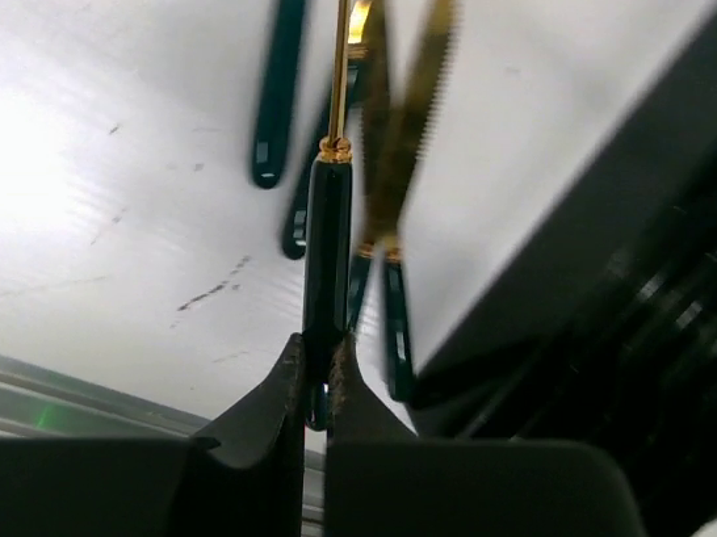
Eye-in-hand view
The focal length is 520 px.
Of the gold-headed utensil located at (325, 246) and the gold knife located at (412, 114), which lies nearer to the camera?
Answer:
the gold-headed utensil
